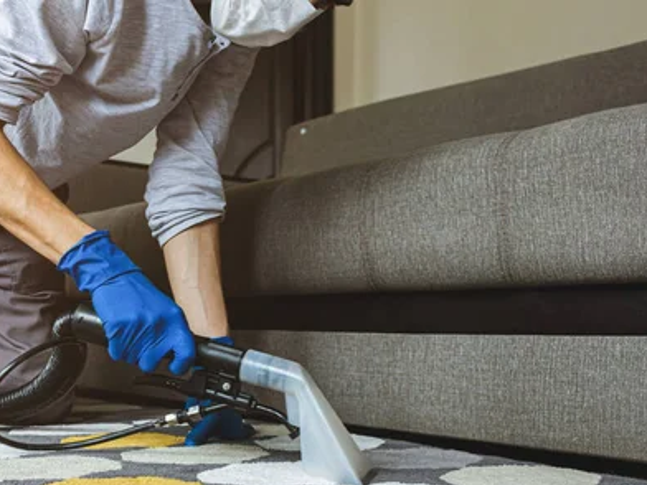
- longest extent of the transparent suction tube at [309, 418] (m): 0.16
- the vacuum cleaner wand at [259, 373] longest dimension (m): 0.32
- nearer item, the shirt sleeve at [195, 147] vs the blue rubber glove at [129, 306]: blue rubber glove
